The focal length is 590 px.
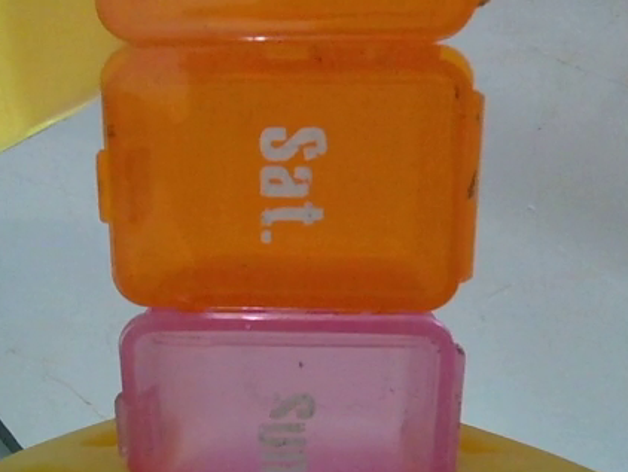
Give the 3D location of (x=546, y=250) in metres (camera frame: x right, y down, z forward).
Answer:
(0.069, 0.004, 0.177)

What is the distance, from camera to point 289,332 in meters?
0.07

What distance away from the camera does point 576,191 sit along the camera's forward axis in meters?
0.17

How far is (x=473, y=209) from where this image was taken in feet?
0.21

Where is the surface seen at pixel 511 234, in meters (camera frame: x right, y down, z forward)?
(0.060, 0.000, 0.182)

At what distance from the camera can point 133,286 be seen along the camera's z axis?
6.5 cm

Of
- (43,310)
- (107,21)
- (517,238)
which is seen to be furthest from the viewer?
(43,310)

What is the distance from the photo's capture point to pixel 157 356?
66 millimetres

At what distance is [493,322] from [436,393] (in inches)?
4.94

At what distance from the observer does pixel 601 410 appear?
169 millimetres

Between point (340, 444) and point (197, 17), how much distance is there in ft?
0.16

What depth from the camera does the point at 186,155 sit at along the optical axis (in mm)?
62

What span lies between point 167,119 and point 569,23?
15.4 cm

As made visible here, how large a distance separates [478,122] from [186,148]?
0.101 feet

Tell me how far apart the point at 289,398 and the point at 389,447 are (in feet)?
0.04

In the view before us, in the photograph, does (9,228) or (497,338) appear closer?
(497,338)

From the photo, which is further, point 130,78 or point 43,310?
point 43,310

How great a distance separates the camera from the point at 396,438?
68 millimetres

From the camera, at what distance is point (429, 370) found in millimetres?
66

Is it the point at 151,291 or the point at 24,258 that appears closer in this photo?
the point at 151,291

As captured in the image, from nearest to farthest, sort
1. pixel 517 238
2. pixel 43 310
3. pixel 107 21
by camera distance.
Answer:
pixel 107 21 < pixel 517 238 < pixel 43 310

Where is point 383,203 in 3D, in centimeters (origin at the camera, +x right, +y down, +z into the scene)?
(0.7, -0.3, 6.2)

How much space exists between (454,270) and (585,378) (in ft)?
0.43
